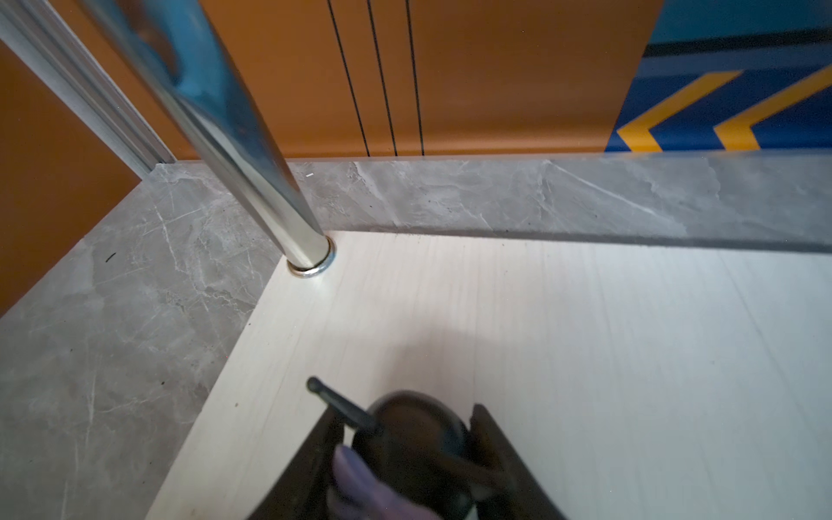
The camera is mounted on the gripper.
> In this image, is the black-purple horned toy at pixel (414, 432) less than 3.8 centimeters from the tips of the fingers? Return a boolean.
True
